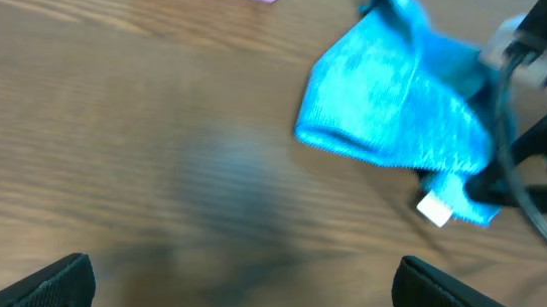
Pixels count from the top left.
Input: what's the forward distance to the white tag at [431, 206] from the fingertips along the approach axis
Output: 13.6 centimeters.
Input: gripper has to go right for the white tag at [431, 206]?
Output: Yes.
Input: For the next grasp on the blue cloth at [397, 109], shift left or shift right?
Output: Right.
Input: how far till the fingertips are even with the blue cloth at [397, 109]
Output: 18.3 centimeters.
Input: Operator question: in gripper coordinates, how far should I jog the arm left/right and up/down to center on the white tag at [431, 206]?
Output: Right by 14.8 centimeters, down by 7.3 centimeters.
